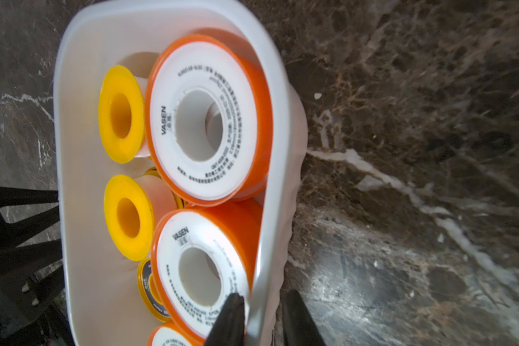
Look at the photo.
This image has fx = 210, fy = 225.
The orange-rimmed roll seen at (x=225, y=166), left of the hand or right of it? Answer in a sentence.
It's left for the orange-rimmed roll seen at (x=225, y=166).
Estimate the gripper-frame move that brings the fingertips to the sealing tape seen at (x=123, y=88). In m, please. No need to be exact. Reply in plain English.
0.09 meters to the left, 0.08 meters up and 0.08 meters forward, gripper frame.
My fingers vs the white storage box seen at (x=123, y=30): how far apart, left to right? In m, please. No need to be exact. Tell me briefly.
Roughly 0.09 meters to the left.
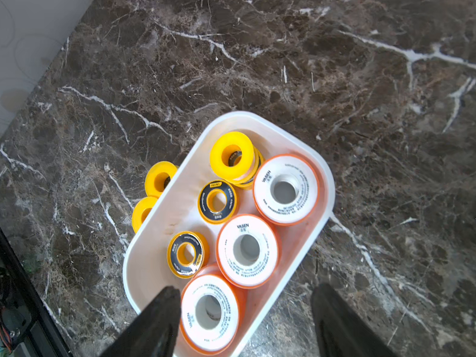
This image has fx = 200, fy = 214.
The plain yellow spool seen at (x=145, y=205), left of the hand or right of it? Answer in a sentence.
It's left for the plain yellow spool seen at (x=145, y=205).
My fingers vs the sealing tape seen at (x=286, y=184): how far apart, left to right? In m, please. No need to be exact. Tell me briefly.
Roughly 0.04 meters to the right.
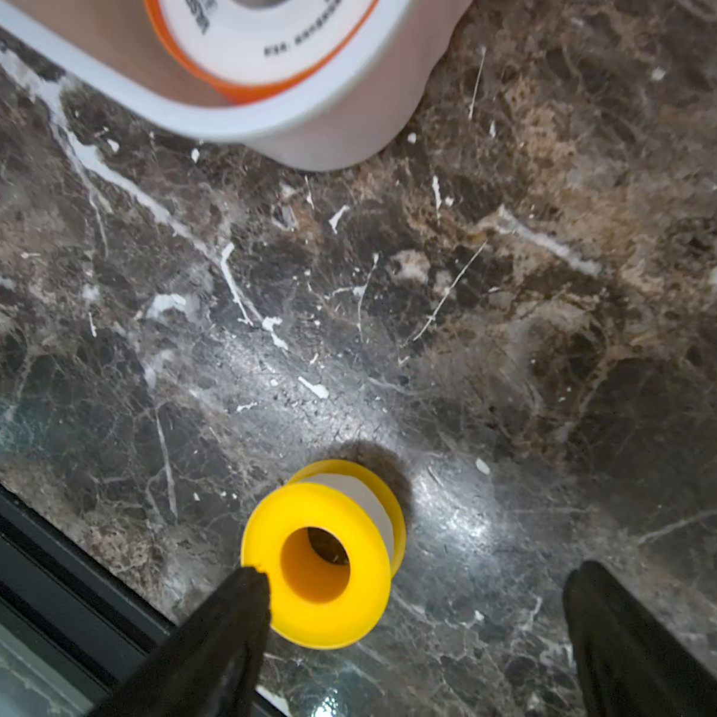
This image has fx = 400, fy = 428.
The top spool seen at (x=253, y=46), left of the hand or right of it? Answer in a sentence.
It's left for the top spool seen at (x=253, y=46).
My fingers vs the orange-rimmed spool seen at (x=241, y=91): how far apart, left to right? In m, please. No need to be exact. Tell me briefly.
Roughly 0.05 meters to the left.
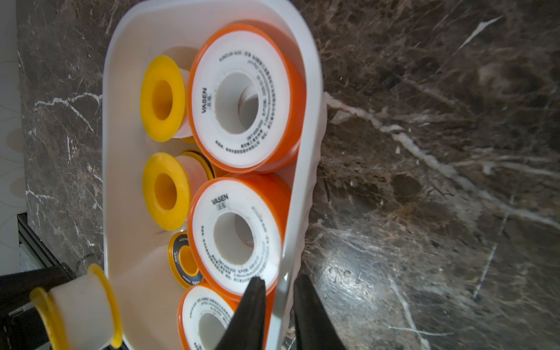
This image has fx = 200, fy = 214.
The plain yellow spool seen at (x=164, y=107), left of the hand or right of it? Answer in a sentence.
It's left for the plain yellow spool seen at (x=164, y=107).
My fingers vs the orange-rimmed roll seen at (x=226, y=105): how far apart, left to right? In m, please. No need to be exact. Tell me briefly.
Roughly 0.03 meters to the left.
